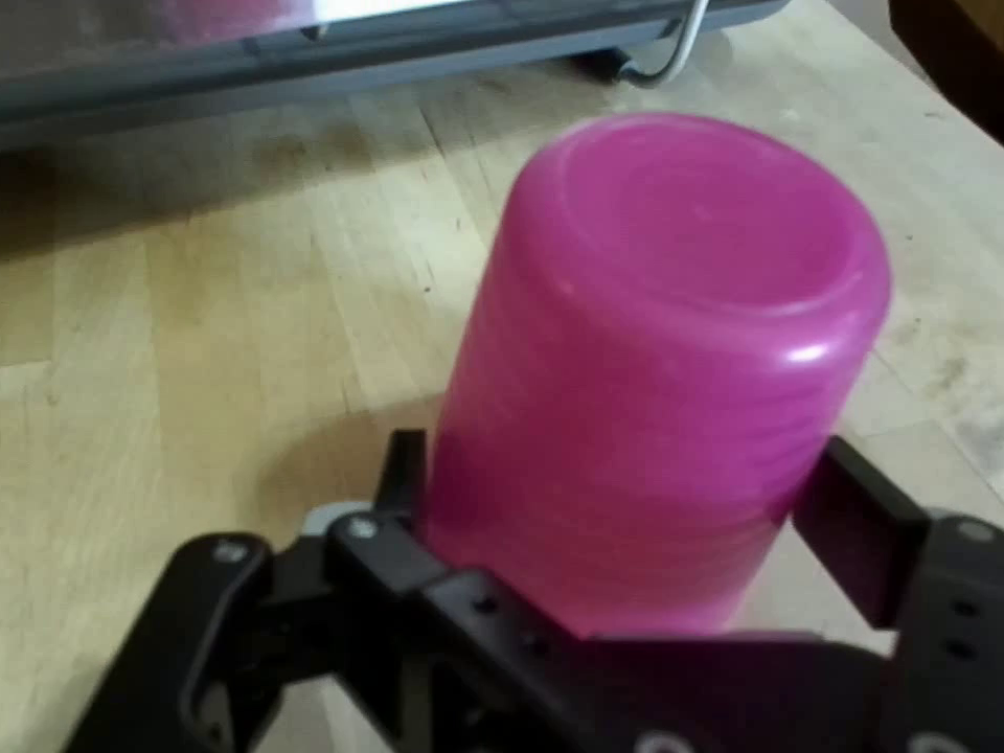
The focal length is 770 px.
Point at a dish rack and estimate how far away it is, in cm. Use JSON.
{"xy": [0, 42], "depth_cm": 15.6}
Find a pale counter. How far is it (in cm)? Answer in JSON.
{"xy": [105, 418], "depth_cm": 18.0}
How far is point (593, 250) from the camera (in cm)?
10.6
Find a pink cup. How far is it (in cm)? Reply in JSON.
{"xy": [648, 386], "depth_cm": 10.5}
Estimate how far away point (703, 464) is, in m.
0.11
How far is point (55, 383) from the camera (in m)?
0.18
